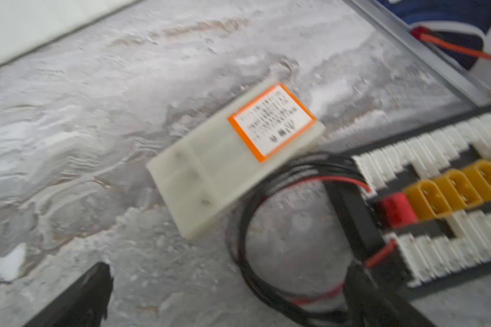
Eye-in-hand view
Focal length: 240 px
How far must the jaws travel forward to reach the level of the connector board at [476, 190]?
33 millimeters
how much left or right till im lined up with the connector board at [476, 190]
120 millimeters to the right
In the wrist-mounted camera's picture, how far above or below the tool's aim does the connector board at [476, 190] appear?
15 millimeters up
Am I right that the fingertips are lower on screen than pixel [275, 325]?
no
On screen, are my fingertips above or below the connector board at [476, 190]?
below
